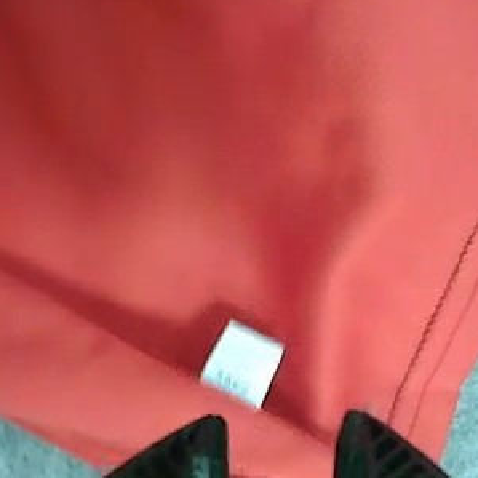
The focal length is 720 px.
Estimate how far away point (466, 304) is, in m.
0.182
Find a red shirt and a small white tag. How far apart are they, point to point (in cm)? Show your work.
Red shirt: pixel (163, 168), depth ≈ 17.0 cm
Small white tag: pixel (239, 362), depth ≈ 18.0 cm
Offset across the image ≈ 4.9 cm
Depth offset = 18.0 - 17.0 = 1.0 cm
Total distance = √(offset across the image² + depth offset²) = √(4.9² + 1.0²) = 5.0 cm
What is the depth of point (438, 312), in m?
0.181
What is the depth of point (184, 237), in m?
0.175
